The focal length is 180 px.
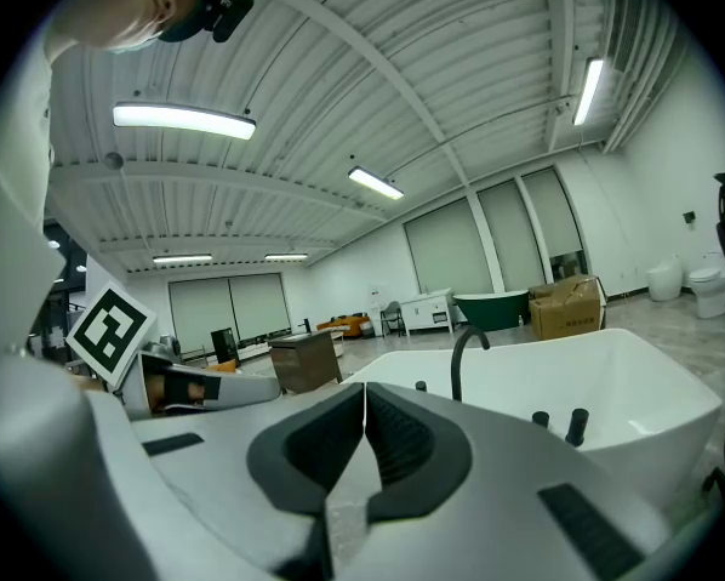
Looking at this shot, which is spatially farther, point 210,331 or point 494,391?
point 210,331

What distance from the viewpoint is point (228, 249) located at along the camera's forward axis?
3.812 meters

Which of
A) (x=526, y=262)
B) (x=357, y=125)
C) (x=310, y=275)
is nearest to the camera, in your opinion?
(x=357, y=125)

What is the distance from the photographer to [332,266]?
5654 millimetres

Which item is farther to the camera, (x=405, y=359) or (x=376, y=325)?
(x=376, y=325)

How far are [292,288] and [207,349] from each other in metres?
3.370

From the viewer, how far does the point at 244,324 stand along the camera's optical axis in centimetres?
471.8

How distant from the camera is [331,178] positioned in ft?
8.356

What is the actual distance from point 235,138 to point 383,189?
205.7 cm

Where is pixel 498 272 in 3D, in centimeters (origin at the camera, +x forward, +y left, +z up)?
(295.1, -254.8, 34.1)

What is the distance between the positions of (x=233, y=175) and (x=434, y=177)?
10.720 ft

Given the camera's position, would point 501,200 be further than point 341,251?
No

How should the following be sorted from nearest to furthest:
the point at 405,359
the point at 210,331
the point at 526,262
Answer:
the point at 405,359 < the point at 526,262 < the point at 210,331

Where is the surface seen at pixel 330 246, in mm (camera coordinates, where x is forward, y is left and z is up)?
(5097, 916, 1245)

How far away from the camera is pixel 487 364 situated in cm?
87.1

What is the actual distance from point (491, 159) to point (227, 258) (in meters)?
6.433

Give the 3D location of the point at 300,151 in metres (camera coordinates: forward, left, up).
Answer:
(1.847, 0.759, 1.694)

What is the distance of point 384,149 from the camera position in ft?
7.015

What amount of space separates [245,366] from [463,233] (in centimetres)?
566.4

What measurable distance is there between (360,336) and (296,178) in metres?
3.874

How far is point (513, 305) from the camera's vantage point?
233.7cm

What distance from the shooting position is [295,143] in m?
1.706

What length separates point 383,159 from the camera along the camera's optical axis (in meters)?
2.337
